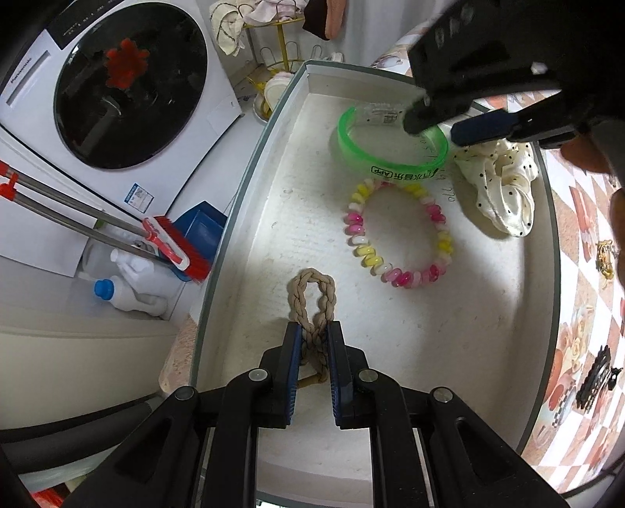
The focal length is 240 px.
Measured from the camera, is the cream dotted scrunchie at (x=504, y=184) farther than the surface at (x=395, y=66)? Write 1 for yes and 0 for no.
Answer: 0
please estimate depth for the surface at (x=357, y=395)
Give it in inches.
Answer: 2.8 in, roughly.
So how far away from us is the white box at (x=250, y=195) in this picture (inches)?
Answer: It's roughly 5.0 in from the lens.
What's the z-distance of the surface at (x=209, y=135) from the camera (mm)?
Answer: It's about 745 mm away.
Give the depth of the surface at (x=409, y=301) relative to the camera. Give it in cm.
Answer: The camera is 13.1 cm from the surface at (x=409, y=301).
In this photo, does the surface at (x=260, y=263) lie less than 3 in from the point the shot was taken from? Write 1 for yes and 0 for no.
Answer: 0
